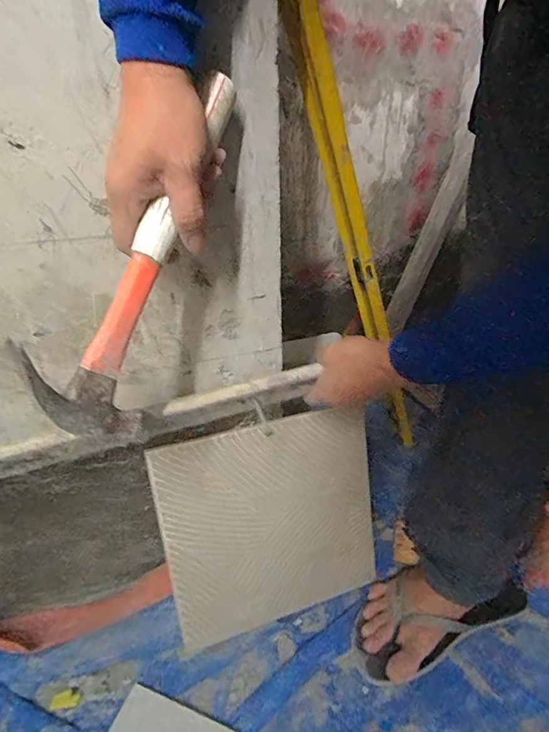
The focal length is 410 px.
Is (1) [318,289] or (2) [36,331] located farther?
(1) [318,289]

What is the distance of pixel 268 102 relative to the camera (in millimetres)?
369

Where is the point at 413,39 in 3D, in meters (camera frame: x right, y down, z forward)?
(0.275, -0.648, 0.811)

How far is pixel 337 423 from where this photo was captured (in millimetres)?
567

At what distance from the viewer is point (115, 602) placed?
55.6 cm

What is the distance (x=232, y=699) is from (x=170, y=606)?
0.454 feet

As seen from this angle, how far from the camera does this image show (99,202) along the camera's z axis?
36.2cm

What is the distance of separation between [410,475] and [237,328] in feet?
1.590

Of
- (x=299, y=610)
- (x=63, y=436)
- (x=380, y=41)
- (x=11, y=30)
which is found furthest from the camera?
(x=380, y=41)

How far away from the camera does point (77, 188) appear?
352 mm

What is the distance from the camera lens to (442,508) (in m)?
0.663

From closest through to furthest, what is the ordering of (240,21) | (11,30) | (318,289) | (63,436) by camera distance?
(11,30) < (240,21) < (63,436) < (318,289)

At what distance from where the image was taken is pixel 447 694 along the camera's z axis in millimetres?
521

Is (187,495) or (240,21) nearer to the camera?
(240,21)

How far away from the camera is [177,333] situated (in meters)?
0.446

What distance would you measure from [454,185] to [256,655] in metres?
0.998

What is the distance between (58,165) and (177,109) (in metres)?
0.132

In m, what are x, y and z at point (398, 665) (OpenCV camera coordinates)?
(0.160, 0.388, 0.528)

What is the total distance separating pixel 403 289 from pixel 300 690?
0.819 metres

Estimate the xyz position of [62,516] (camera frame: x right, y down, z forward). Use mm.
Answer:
(-268, 191, 518)

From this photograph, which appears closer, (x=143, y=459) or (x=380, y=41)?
(x=143, y=459)

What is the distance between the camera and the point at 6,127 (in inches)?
12.50

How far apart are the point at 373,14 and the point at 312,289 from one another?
0.544 metres
